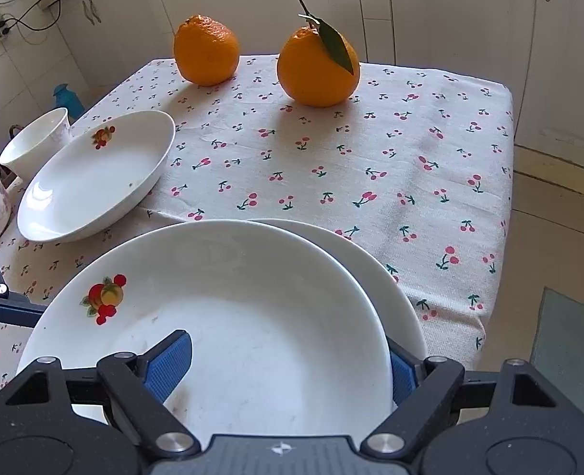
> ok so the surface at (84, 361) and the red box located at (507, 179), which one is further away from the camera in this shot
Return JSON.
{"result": null}
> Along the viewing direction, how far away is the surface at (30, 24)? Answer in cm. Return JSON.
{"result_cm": 119.6}
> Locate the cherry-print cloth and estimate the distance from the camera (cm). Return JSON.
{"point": [341, 143], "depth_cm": 29.6}
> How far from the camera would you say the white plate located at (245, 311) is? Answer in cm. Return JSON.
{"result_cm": 15.6}
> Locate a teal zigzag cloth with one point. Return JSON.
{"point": null}
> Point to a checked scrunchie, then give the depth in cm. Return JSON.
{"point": null, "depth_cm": null}
